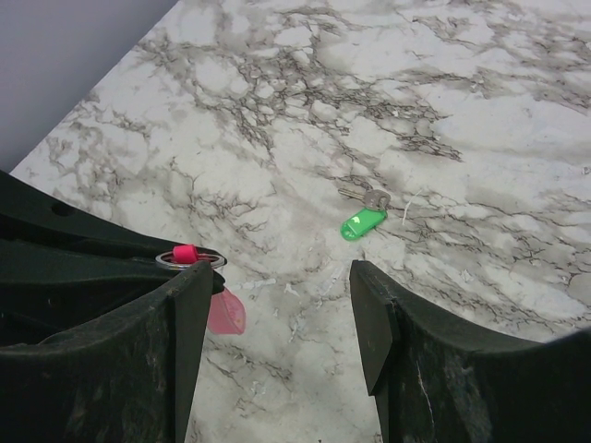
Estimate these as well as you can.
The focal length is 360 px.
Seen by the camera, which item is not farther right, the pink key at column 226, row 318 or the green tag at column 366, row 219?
The pink key

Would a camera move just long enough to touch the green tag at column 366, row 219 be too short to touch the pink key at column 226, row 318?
No

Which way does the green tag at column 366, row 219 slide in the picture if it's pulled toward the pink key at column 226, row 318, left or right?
Left

